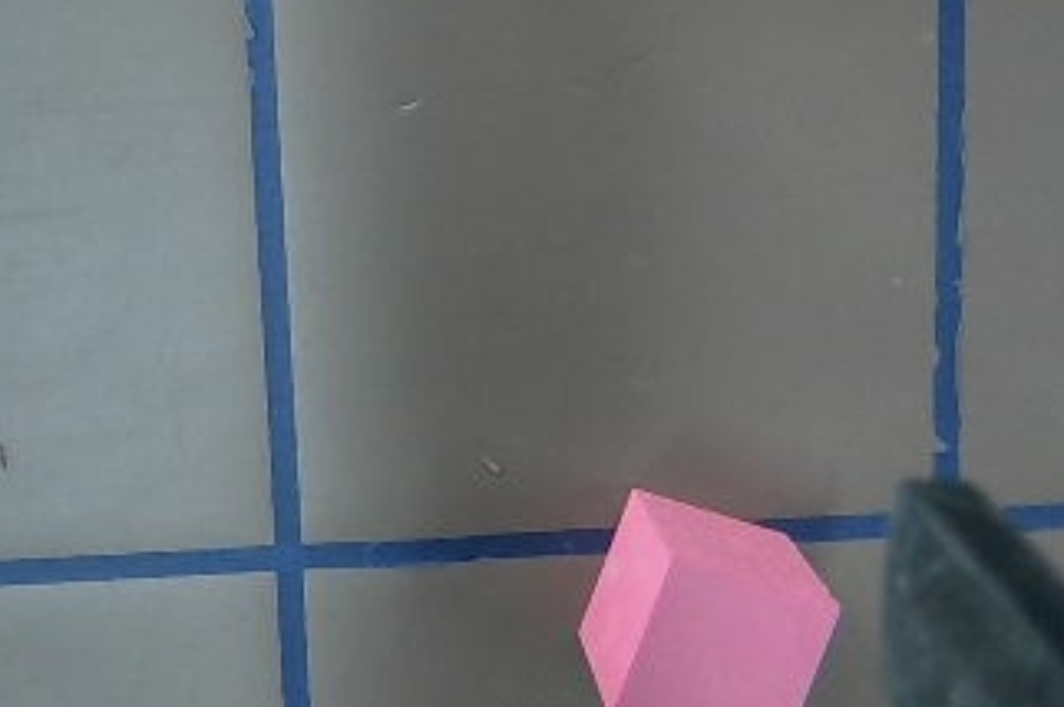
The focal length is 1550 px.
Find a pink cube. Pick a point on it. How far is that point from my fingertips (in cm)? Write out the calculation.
Where the fingertips would meet: at (422, 515), depth ≈ 15.9 cm
Pink cube: at (705, 626), depth ≈ 49.6 cm
Ahead = object depth − fingertip depth = 49.6 − 15.9 = 33.7 cm
Right of the fingertips ≈ 11.5 cm
Down from the fingertips ≈ 11.7 cm
Straight-line distance = √(ahead² + right² + down²) = √(33.7² + 11.5² + 11.7²) = 37.5 cm
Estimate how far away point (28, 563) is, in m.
0.566
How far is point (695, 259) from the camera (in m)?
0.547
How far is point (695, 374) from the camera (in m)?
0.554
